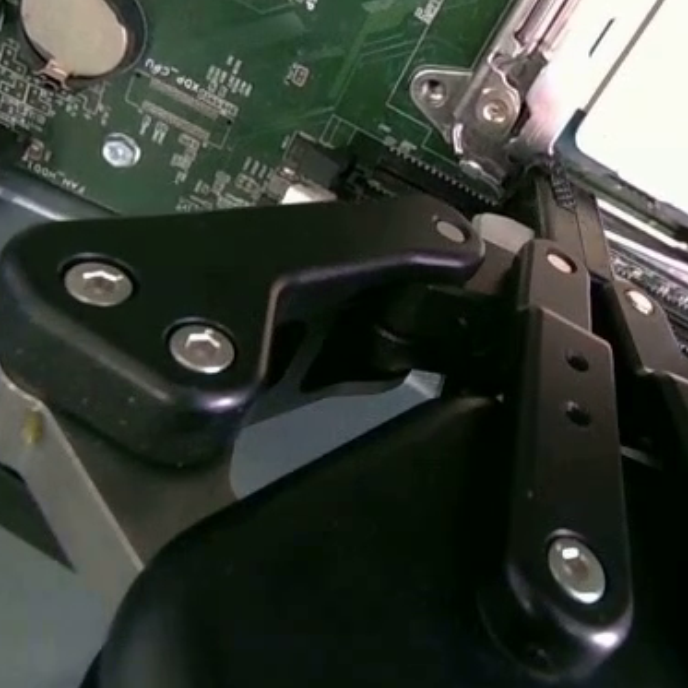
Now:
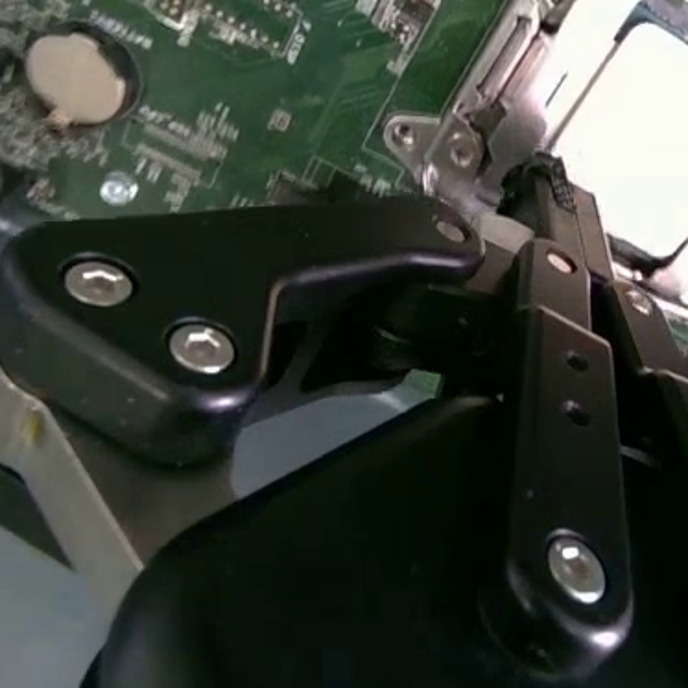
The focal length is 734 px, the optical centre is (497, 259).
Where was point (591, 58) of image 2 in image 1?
[640, 1]
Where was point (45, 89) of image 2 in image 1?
[41, 38]
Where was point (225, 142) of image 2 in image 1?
[237, 99]
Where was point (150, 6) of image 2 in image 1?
out of view
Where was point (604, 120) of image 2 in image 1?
[652, 72]
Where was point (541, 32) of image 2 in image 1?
out of view
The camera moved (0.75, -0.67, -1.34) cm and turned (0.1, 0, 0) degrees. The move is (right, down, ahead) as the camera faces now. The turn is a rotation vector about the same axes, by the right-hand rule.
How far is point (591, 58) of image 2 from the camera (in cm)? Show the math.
Match in image 1: (640, 1)
Lens distortion: small
Corrected for the turn = (640, 1) rotated by (-0.1, 0, 0) degrees = (640, 2)
Shift in y = 2 - 58 = -56 px
Pixels from centre = 2 - 259 = -257 px
Depth = (focal length × move down - pixels from centre × move ahead) / shift = (734 × (-0.67) - (-257) × (-1.34)) / (-56) = (-491.78 - 344.38) / (-56) = -836.16 / (-56) = 14.9 cm
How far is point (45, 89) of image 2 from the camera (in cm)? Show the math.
Match in image 1: (41, 38)
Lens distortion: too large to triangulate
Estimated depth ≈ 15.5 cm
